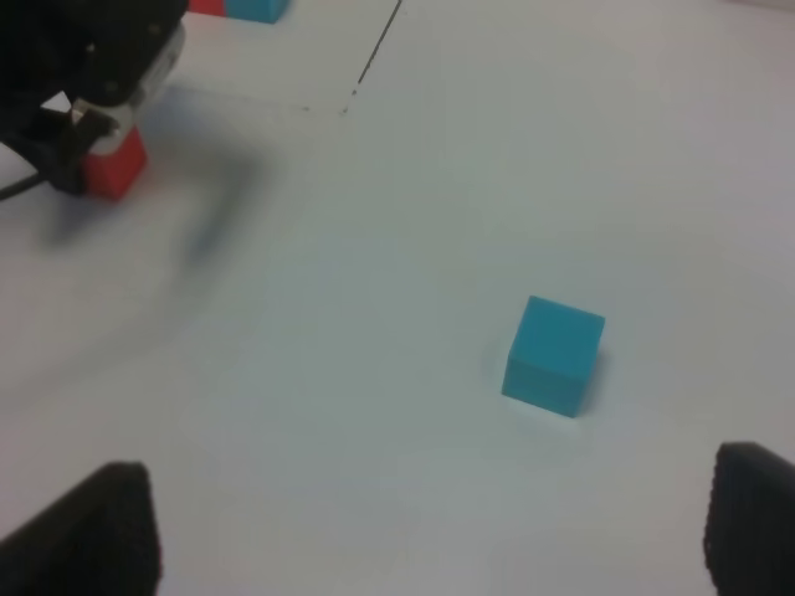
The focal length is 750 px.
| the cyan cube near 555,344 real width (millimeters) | 42 |
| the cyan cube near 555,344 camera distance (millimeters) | 402 |
